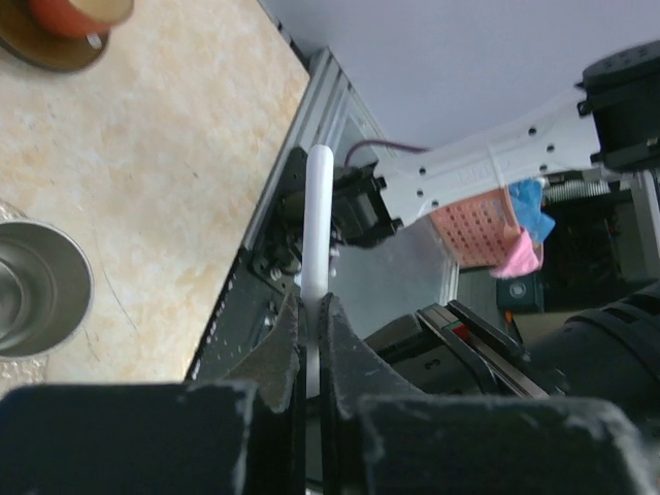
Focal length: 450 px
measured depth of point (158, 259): 0.404m
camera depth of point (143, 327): 0.382m
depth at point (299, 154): 0.594m
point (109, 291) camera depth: 0.362m
